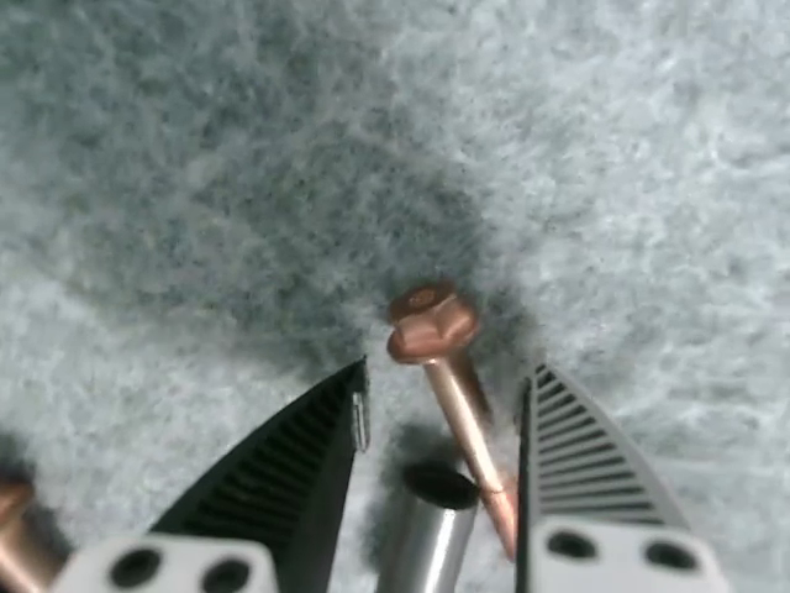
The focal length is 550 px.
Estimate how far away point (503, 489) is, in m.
0.124
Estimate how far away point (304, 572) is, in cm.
8.7
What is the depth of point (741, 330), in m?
0.134
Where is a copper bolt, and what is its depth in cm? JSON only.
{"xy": [31, 567], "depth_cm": 11.4}
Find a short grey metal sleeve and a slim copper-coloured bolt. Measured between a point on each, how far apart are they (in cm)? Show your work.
Short grey metal sleeve: at (428, 538), depth: about 12.0 cm
Slim copper-coloured bolt: at (435, 324), depth: about 10.9 cm
Difference in the image plane: about 4.6 cm
Depth difference = 12.0 - 10.9 = 1.1 cm
Distance = sqrt(difference in the image plane^2 + depth difference^2) = sqrt(4.6^2 + 1.1^2) = 4.7 cm
